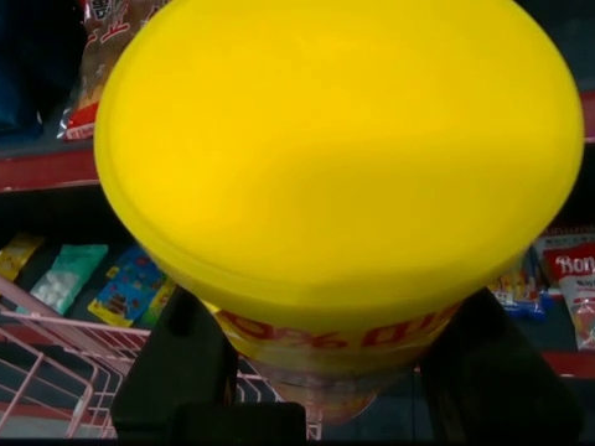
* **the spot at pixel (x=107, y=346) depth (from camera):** 57.2 centimetres
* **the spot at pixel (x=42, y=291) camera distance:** 86.8 centimetres
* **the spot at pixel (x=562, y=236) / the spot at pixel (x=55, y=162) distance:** 76.1 centimetres
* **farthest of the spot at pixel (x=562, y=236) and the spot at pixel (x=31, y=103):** The spot at pixel (x=562, y=236)
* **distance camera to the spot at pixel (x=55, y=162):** 46.0 centimetres
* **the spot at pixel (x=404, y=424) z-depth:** 90.4 centimetres
